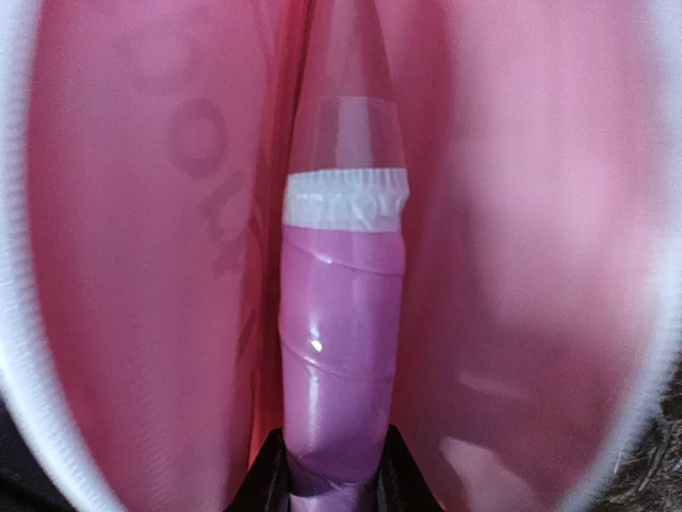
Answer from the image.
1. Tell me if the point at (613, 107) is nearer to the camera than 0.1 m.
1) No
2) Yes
2)
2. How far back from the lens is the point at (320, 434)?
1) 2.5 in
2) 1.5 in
1)
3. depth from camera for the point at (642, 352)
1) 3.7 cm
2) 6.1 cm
2)
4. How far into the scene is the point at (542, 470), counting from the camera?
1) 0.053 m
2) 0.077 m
2)
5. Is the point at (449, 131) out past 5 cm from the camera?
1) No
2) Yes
2)
